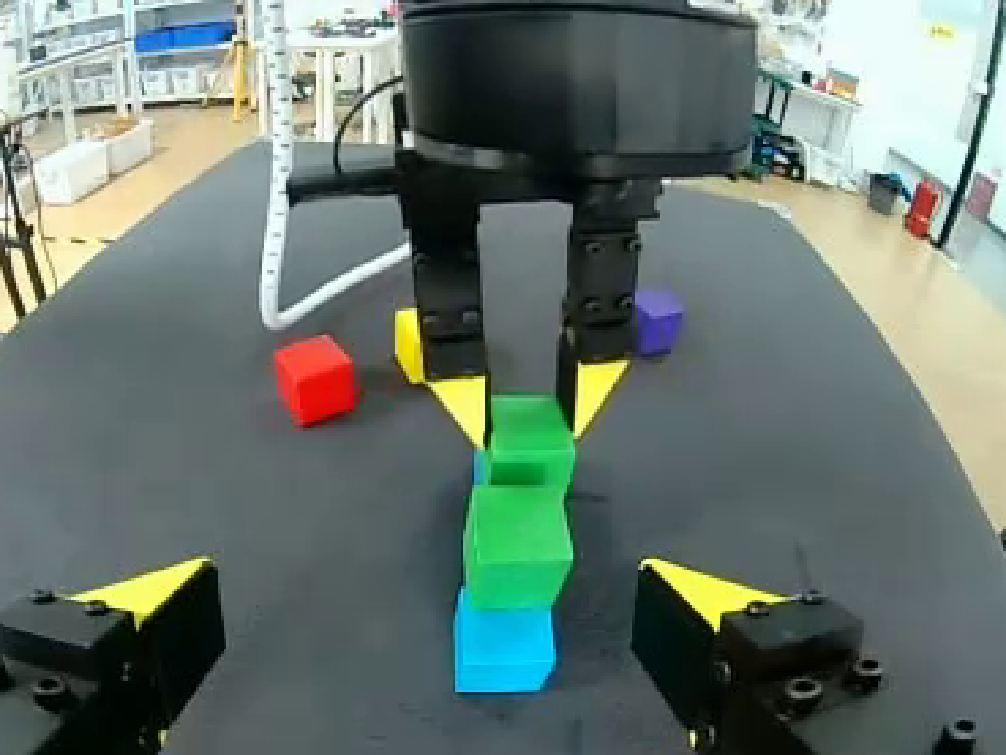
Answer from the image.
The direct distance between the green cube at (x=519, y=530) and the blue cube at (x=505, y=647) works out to 0.040 metres.
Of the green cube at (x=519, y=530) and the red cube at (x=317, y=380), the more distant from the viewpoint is the red cube.
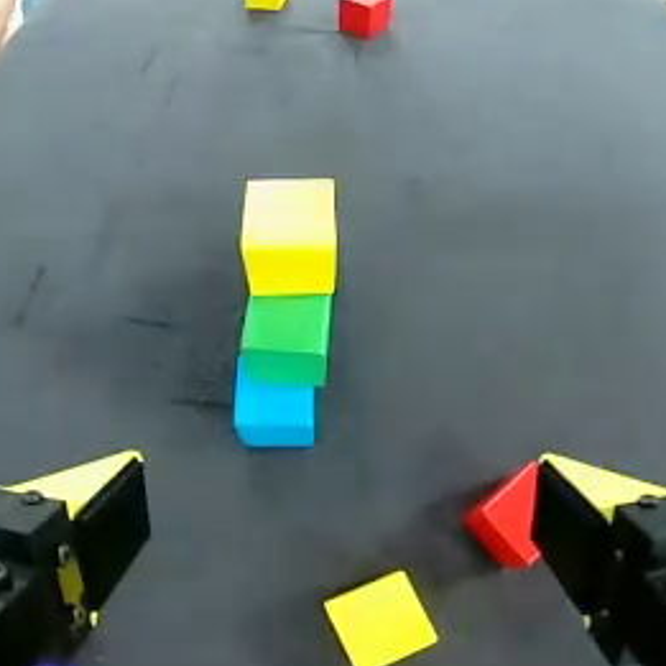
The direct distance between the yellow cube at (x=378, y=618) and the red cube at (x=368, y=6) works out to 0.387 metres.
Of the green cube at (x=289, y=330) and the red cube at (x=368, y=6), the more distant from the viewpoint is the red cube.
